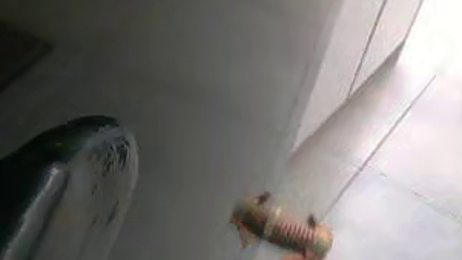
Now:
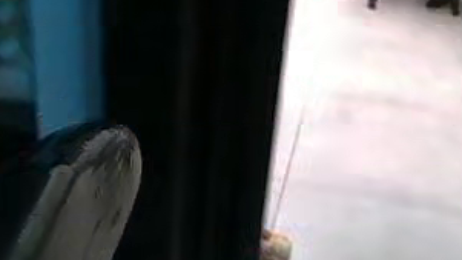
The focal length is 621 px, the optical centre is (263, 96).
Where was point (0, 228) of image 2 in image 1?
on the gripper
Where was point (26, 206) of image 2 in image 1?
on the gripper
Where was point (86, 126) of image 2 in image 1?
on the gripper
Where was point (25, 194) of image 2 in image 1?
on the gripper
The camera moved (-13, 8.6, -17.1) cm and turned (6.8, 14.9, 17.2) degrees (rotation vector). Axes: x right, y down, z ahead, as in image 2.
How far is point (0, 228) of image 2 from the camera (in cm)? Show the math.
Match in image 1: it moves with the camera, so can't triangulate
Estimated depth ≈ 6.6 cm
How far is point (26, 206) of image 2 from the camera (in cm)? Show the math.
Match in image 1: it moves with the camera, so can't triangulate
Estimated depth ≈ 6.9 cm
